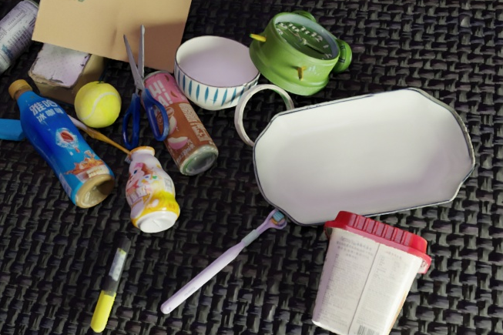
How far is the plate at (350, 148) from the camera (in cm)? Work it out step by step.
Endpoints: (255, 176), (471, 140)
Real span ≈ 27.5 cm
Span in pixels = √((471 - 255)² + (176 - 140)²) = 219 px
Focal length ≈ 710 px
Distance from the camera = focal length · real span / span in pixels = 710 · 27.5 / 219 = 89.2 cm
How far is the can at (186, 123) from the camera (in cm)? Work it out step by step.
Endpoints: (149, 73), (204, 172)
Real span ≈ 15.2 cm
Span in pixels = √((204 - 149)² + (172 - 73)²) = 113 px
Distance from the camera = focal length · real span / span in pixels = 710 · 15.2 / 113 = 95.5 cm
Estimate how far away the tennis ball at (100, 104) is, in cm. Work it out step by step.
Endpoints: (73, 104), (121, 104)
Real span ≈ 6.6 cm
Span in pixels = 121 - 73 = 48 px
Distance from the camera = focal length · real span / span in pixels = 710 · 6.6 / 48 = 97.6 cm
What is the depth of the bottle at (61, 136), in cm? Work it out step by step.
Endpoints: (14, 81), (103, 200)
Real span ≈ 20.3 cm
Span in pixels = √((103 - 14)² + (200 - 81)²) = 149 px
Distance from the camera = focal length · real span / span in pixels = 710 · 20.3 / 149 = 96.7 cm
